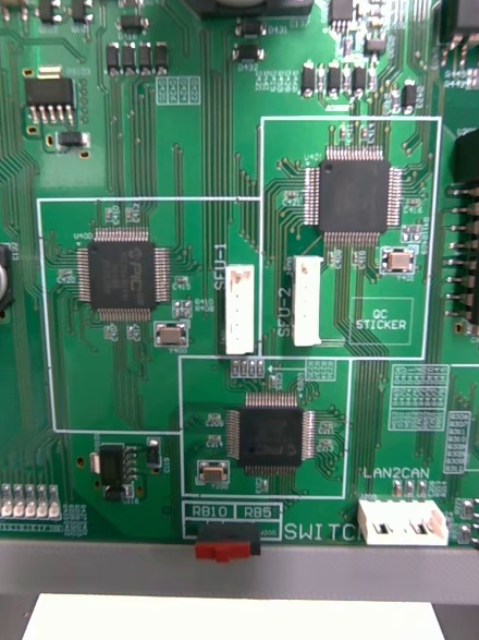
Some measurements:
Report the depth value at the board at pixel (203, 127). In centimeters, please. Reply in plain English.
About 6 cm from the camera.
Estimate the distance from the camera to point (254, 527). In centimeters, please. Reply in plain English.
Somewhere near 7 cm.
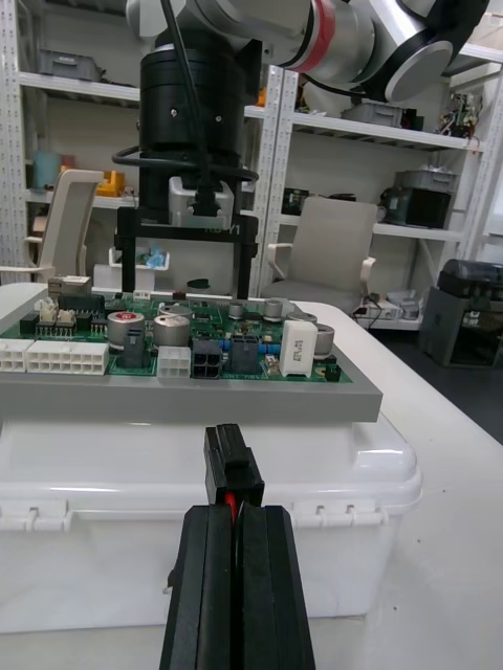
Report the depth value at point (339, 125). In centimeters, please. Reply in plain English.
About 244 cm from the camera.
Estimate the distance from the camera to the small black plug at pixel (233, 465). In centimeters, please. Reply in plain English.
Somewhere near 11 cm.
